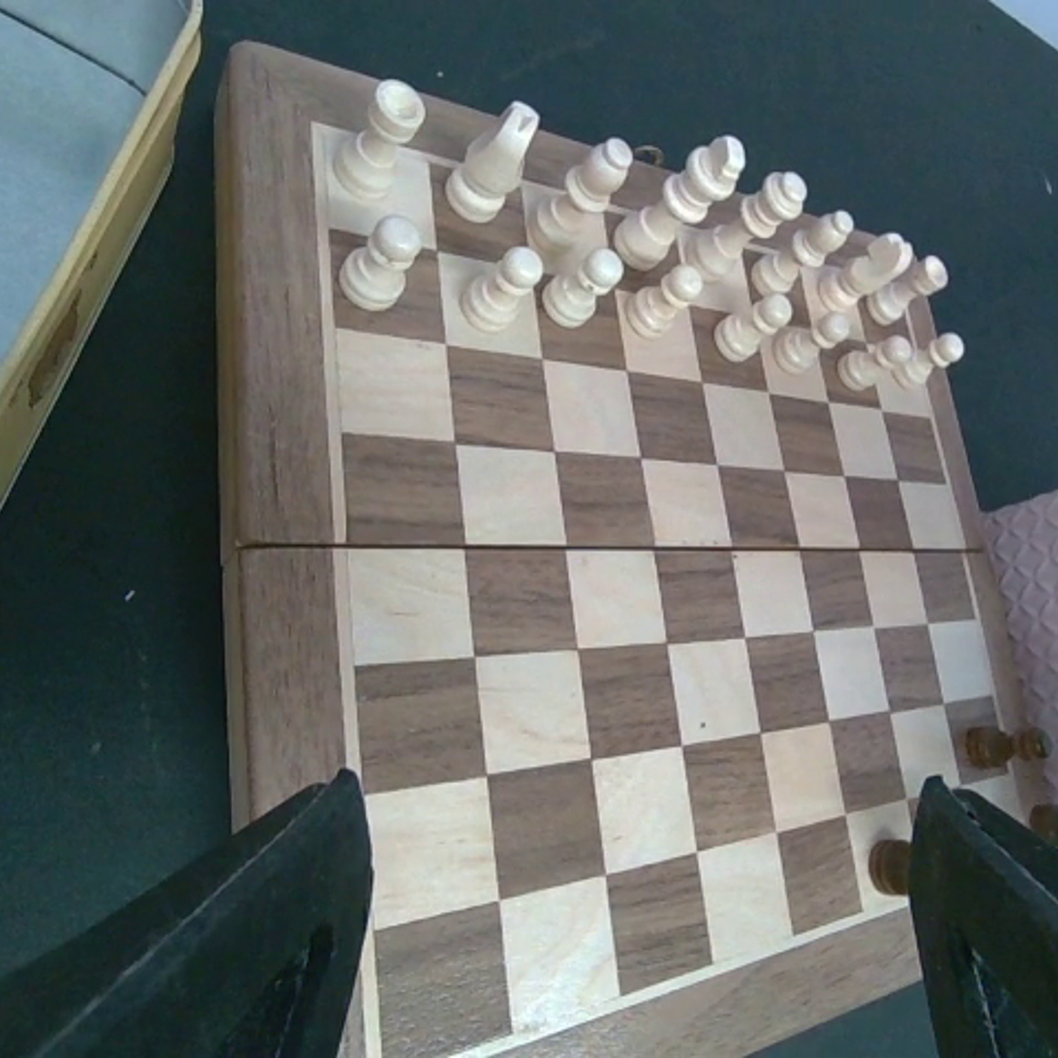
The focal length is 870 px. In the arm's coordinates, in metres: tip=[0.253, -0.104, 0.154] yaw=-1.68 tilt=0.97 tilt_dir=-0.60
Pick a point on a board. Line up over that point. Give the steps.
Board: pixel (631, 611)
Spot straight below the gripper: (333, 849)
Error right in the picture ≈ 0.076 m
Error up in the picture ≈ 0.067 m
Picture right, in the arm's axes = (cos(yaw), sin(yaw)) = (cos(-1.68), sin(-1.68)) = (-0.109, -0.994)
Picture up, in the arm's axes = (-sin(yaw), cos(yaw)) = (0.994, -0.109)
Move = error right * picture right + error up * picture up = 0.076 * (-0.109, -0.994) + 0.067 * (0.994, -0.109) = (0.058, -0.083) m
Target = tip + move = (0.253, -0.104) + (0.058, -0.083) = (0.311, -0.187) m
Length of the move = sqrt(0.058^2 + (-0.083)^2) = 0.101 m
Already lined up (within 0.02 m)? 0.101 >= 0.02, so no
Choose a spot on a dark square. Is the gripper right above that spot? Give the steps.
Dark square: pixel (543, 805)
Spot straight below the gripper: (333, 849)
Error right in the picture ≈ 0.052 m
Error up in the picture ≈ 0.012 m
Picture right, in the arm's axes = (cos(yaw), sin(yaw)) = (cos(-1.68), sin(-1.68)) = (-0.109, -0.994)
Picture up, in the arm's axes = (-sin(yaw), cos(yaw)) = (0.994, -0.109)
Move = error right * picture right + error up * picture up = 0.052 * (-0.109, -0.994) + 0.012 * (0.994, -0.109) = (0.006, -0.053) m
Target = tip + move = (0.253, -0.104) + (0.006, -0.053) = (0.259, -0.157) m
Length of the move = sqrt(0.006^2 + (-0.053)^2) = 0.053 m
Lined up (within 0.02 m)? 0.053 >= 0.02, so no
